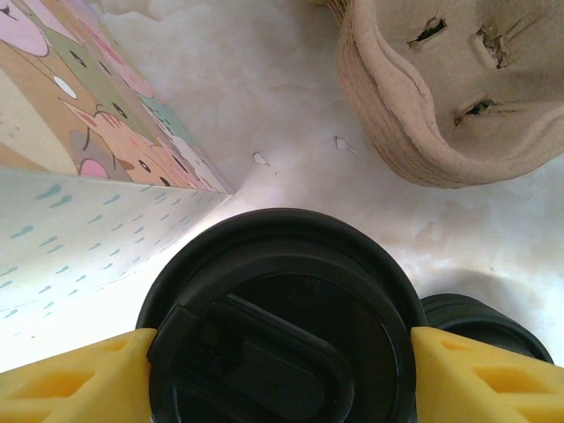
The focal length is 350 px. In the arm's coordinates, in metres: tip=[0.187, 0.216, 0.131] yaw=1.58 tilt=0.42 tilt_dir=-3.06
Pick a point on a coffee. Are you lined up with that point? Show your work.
Coffee: pixel (282, 309)
Where the gripper would land: (284, 346)
Gap right in the image ≈ -0.001 m
Gap up in the image ≈ 0.012 m
Image right, in the arm's axes = (cos(yaw), sin(yaw)) = (cos(1.58), sin(1.58)) = (-0.009, 1.000)
Image up, in the arm's axes = (-sin(yaw), cos(yaw)) = (-1.000, -0.009)
Move = gap right × image right + gap up × image up = -0.001 × (-0.009, 1.000) + 0.012 × (-1.000, -0.009) = (-0.012, -0.001) m
Goal = tip + move = (0.187, 0.216) + (-0.012, -0.001) = (0.175, 0.215) m
Distance to move = √((-0.012)² + (-0.001)²) = 0.012 m
Lined up (within 0.02 m)? 0.012 < 0.02, so yes
